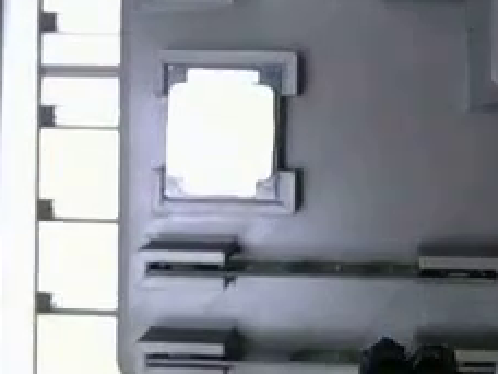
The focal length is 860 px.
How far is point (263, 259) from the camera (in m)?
0.35
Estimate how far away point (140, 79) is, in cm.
35.2
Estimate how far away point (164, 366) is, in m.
0.33
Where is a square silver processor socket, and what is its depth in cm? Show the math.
Position in the image: (223, 149)
Edges: (227, 53), (227, 211)
Size in pixels = 211 - 53 = 158 px
Real size ≈ 6.2 cm
Depth = focal length × real size / size in pixels = 860 × 6.2 / 158 = 33.7 cm
